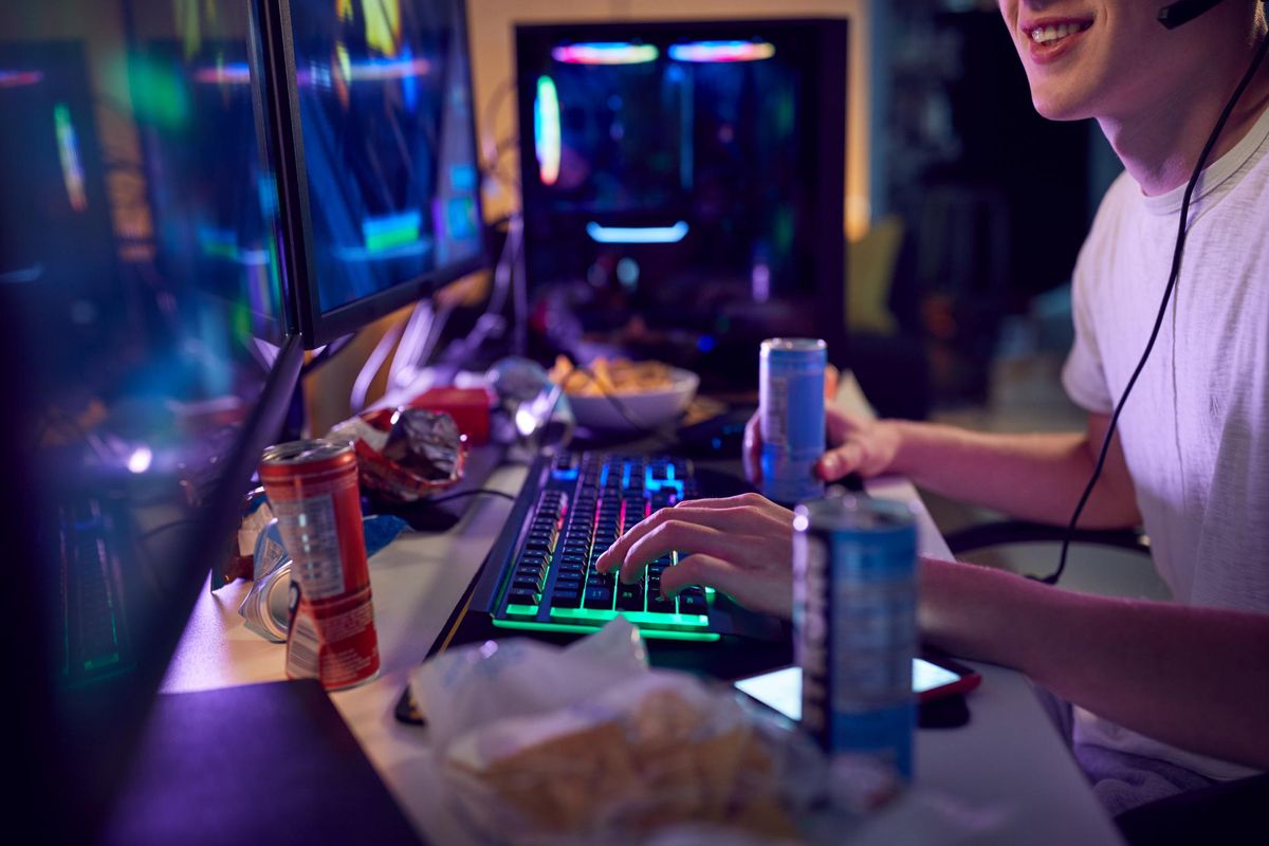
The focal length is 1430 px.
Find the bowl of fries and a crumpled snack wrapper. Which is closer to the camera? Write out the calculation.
Bowl of fries: at (624, 392), depth ≈ 146.2 cm
Crumpled snack wrapper: at (405, 452), depth ≈ 117.9 cm
Depths: 117.9 < 146.2
Closer to the camera: crumpled snack wrapper
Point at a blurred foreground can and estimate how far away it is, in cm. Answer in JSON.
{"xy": [857, 628], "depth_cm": 72.9}
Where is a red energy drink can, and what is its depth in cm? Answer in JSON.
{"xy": [324, 562], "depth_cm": 85.0}
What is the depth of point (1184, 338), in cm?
117.1
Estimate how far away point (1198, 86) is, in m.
1.177
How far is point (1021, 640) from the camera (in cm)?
88.3
